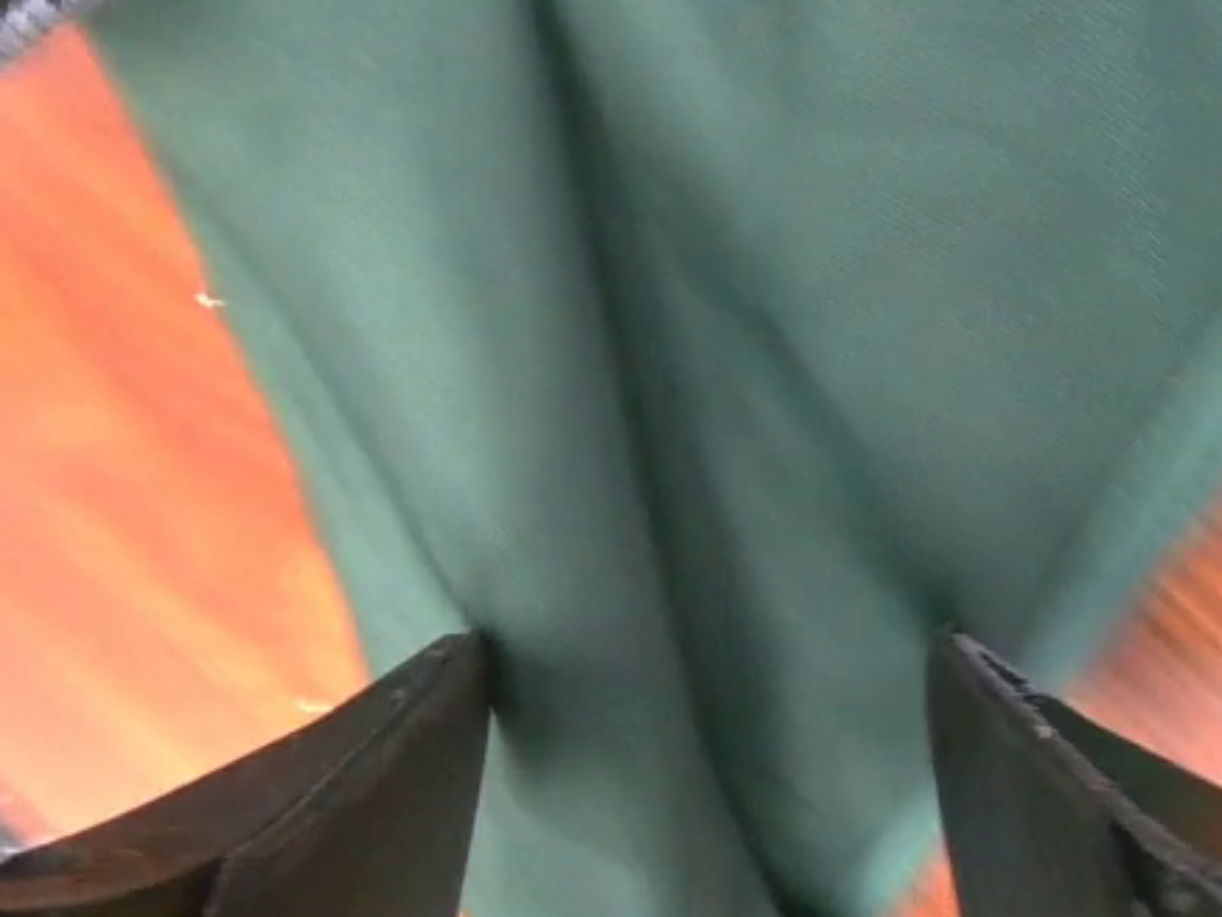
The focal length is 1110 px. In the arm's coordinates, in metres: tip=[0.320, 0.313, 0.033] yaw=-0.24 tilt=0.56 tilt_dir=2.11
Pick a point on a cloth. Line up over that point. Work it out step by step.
Cloth: pixel (769, 259)
Where the gripper would land: (762, 579)
Gap right in the image ≈ 0.001 m
Gap up in the image ≈ 0.050 m
Image right, in the arm's axes = (cos(yaw), sin(yaw)) = (cos(-0.24), sin(-0.24)) = (0.971, -0.238)
Image up, in the arm's axes = (-sin(yaw), cos(yaw)) = (0.238, 0.971)
Move = gap right × image right + gap up × image up = 0.001 × (0.971, -0.238) + 0.050 × (0.238, 0.971) = (0.013, 0.048) m
New position = tip + move = (0.320, 0.313) + (0.013, 0.048) = (0.333, 0.361) m
Distance to move = √(0.013² + 0.048²) = 0.050 m
Already lined up (within 0.02 m)? 0.050 ≥ 0.02, so no
